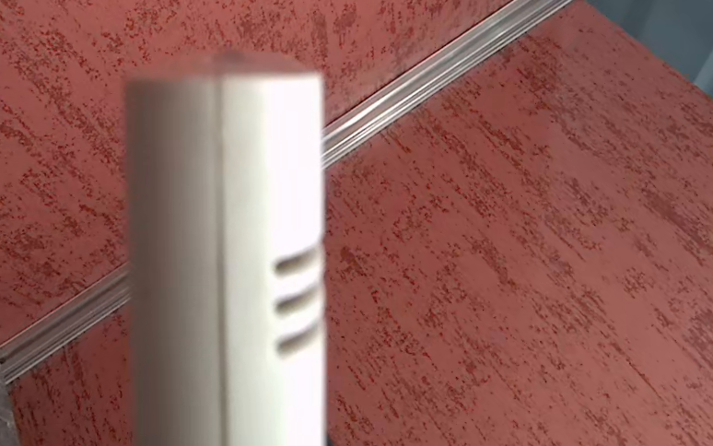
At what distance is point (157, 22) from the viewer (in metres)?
0.523

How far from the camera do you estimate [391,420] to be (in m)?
0.764

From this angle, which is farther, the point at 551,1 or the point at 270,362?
the point at 551,1

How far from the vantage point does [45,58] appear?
0.479m

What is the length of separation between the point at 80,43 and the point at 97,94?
0.067m

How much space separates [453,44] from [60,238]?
1.885 ft

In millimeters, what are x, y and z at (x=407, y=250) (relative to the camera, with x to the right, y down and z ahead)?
(57, 25, 829)

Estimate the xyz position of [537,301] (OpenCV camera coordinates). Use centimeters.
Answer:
(19.8, 7.5, 79.9)

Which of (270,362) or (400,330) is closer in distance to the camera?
(270,362)

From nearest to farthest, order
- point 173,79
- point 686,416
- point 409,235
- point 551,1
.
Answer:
1. point 173,79
2. point 686,416
3. point 409,235
4. point 551,1

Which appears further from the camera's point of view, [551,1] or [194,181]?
[551,1]

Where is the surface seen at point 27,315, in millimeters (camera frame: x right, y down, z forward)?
(-425, 113, 769)

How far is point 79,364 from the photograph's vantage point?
803 millimetres

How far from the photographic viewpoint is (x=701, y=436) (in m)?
0.745

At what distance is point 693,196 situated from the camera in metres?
0.831

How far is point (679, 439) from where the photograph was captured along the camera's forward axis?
74.5cm

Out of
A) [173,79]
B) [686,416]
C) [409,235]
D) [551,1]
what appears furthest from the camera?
[551,1]

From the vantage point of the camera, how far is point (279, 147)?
4.6 cm

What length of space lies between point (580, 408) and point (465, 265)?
17.5 cm

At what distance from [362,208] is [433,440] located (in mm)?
263

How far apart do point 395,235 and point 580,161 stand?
0.814ft

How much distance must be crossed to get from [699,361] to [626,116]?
0.915ft

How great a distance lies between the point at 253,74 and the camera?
0.145 feet
